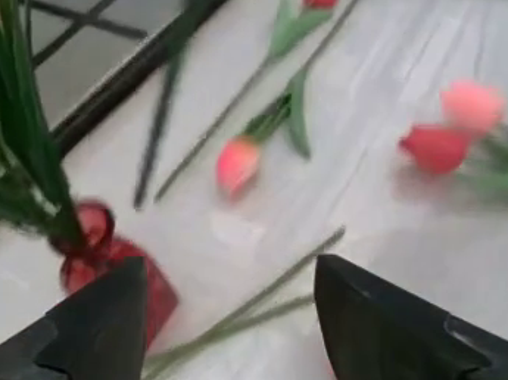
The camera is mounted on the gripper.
If the pink vase located at (92, 259) were shoved sideways into the pink tulip located at (471, 102), which side of the pink vase located at (92, 259) would take the hit, right or left, as the camera sees it?
A) right B) left

A

Which of the pink vase located at (92, 259) or the pink tulip located at (471, 102) could the wrist camera touch with a shorter straight move?
A) the pink tulip B) the pink vase

B

Quick one, camera's view: which side of the pink tulip located at (471, 102) is closer to the gripper, right or left?
A) right B) left

B

If I widen the canvas only on the side opposite where the red tulip located at (436, 145) lies relative to the gripper, do I extend the right or left edge?
A) right B) left

B

Imagine showing someone this image flipped left-to-right; which object would they see farther right, the pink vase located at (92, 259) or the red tulip located at (436, 145)?
A) the pink vase B) the red tulip

A

